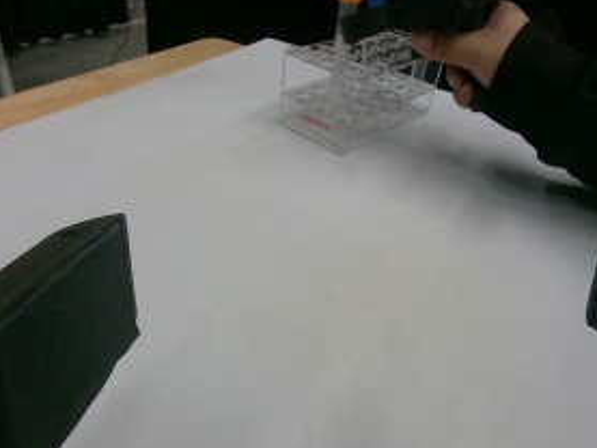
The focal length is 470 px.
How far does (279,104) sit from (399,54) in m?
0.130

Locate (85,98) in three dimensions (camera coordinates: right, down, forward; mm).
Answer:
(-221, -131, 492)

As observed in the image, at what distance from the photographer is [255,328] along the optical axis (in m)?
0.251

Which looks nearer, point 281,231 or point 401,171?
point 281,231

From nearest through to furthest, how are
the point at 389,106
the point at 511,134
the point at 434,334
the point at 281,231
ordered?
the point at 434,334, the point at 281,231, the point at 389,106, the point at 511,134

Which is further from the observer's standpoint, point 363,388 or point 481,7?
point 481,7

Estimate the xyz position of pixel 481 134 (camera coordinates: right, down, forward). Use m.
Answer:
(0.191, -0.093, 0.479)

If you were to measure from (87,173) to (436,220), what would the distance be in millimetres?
261

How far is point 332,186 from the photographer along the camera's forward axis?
0.371 metres

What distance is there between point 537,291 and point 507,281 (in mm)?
19

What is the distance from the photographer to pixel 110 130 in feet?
1.322

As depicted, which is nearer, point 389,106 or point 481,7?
point 481,7

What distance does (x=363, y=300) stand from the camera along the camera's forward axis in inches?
10.85

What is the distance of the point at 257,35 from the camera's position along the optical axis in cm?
133.0

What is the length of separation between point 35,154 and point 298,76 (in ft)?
0.993

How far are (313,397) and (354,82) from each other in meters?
0.279

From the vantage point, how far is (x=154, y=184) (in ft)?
1.138

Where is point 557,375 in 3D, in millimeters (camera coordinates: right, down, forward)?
(139, 82, 246)

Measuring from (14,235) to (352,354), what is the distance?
214 millimetres

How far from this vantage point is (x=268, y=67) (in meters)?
0.565

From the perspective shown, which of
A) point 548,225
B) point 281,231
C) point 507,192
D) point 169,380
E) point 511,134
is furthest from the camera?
point 511,134

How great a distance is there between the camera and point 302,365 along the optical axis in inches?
9.31

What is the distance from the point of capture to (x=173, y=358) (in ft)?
0.762
